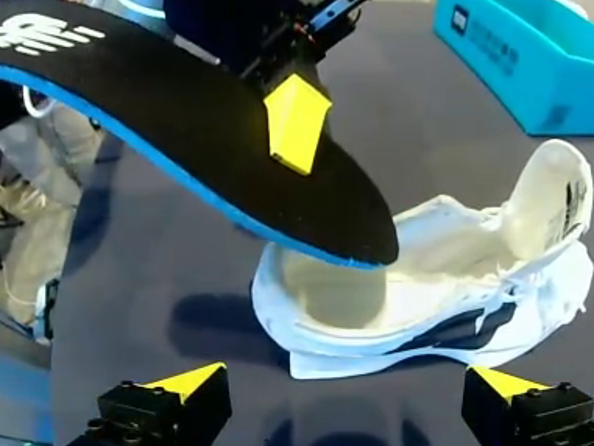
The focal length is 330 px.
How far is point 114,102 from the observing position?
8.6cm

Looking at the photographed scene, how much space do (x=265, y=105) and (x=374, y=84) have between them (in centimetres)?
36.8

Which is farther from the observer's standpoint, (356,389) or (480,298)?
(356,389)

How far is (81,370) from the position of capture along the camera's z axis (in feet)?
0.867

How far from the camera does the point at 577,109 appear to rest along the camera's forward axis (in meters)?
0.317

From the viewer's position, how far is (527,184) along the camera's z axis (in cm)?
15.7

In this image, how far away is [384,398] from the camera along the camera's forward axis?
8.73 inches

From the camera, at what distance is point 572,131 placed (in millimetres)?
353

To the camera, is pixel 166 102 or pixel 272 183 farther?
pixel 272 183

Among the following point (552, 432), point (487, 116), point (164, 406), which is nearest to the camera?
point (552, 432)

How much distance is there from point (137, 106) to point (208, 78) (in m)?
0.041

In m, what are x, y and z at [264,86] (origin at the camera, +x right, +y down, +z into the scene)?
(-0.019, -0.072, 0.163)

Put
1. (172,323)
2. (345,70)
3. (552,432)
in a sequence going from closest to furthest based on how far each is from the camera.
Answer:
1. (552,432)
2. (172,323)
3. (345,70)

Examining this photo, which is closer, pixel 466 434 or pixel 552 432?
pixel 552 432

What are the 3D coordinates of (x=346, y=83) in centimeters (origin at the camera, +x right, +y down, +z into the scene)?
(6.9, -21.3, 46.3)

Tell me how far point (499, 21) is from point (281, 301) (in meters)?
0.496

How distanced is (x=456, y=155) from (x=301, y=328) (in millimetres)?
295

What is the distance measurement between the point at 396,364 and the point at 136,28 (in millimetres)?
275

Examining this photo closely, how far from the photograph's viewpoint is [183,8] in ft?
0.537

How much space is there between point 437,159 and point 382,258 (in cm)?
25.2

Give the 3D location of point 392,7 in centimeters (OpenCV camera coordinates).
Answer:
(21.3, -55.3, 67.6)

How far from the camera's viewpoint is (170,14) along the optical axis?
0.544 ft

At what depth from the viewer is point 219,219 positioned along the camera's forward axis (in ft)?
1.127
